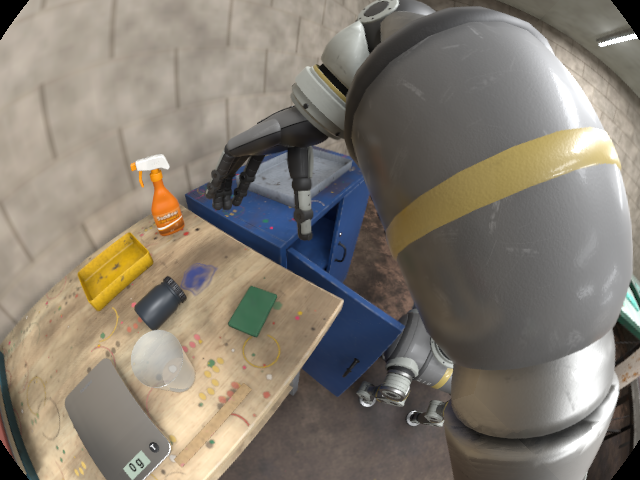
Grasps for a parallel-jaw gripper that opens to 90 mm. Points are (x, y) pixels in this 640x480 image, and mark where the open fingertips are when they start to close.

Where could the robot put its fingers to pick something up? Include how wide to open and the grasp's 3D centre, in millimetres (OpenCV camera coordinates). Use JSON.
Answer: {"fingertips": [[234, 304], [273, 319]], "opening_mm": 85, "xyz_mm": [-127, 137, 408]}

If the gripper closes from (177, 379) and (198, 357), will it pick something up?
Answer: No

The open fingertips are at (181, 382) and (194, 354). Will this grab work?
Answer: No

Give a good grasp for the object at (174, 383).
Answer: [[168, 399], [198, 357]]

